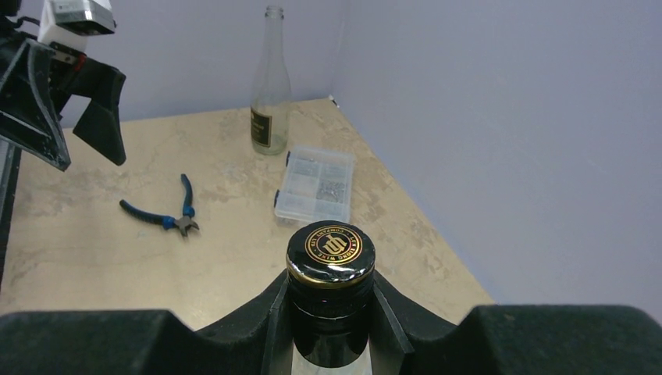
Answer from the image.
Camera distance of the spot at (171, 173) (mm)? A rough figure will do. 681 millimeters
Depth comparison between the spot at (412, 235) and the spot at (339, 334): which is farther? the spot at (412, 235)
Which is nearest the camera out of the spot at (288, 299) and the spot at (302, 51)? the spot at (288, 299)
The spot at (285, 131) is how far from the spot at (171, 173) (mm)? A rough figure will do. 248 millimeters
Which of the spot at (285, 131) or the spot at (343, 266) is the shorter distance from the camera? the spot at (343, 266)
